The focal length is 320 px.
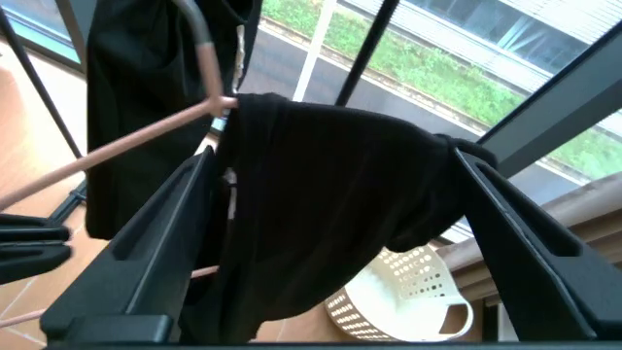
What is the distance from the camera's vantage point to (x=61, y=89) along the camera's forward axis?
4.618ft

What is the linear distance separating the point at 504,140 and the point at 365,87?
1.515 feet

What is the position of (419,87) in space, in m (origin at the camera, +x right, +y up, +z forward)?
(0.360, 0.290, 1.013)

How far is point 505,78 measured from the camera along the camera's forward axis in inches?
34.51

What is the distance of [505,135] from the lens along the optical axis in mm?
910

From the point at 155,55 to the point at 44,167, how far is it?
3.877 feet

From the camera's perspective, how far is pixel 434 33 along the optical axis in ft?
2.812

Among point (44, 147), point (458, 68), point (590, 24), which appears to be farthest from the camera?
point (44, 147)

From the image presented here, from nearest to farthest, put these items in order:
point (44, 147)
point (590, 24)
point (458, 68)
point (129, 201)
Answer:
1. point (129, 201)
2. point (590, 24)
3. point (458, 68)
4. point (44, 147)

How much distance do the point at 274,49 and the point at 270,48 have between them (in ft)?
0.048

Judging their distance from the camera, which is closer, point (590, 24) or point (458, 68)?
point (590, 24)

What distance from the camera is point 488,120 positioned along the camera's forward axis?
3.290 feet

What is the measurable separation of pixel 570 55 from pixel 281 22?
808 mm

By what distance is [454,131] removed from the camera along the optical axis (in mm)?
1095

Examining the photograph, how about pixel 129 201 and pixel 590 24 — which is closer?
pixel 129 201

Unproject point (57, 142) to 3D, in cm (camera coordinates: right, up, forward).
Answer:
(-103.9, 14.5, 128.4)

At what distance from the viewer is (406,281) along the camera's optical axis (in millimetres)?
1207

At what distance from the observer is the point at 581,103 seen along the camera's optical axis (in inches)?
27.45

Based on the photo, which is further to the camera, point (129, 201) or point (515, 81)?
point (515, 81)

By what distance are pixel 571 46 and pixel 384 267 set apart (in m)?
0.933

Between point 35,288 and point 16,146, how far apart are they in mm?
597

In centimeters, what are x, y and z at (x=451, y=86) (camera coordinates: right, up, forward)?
(44.4, 28.3, 96.5)

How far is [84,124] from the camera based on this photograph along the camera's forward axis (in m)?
1.353
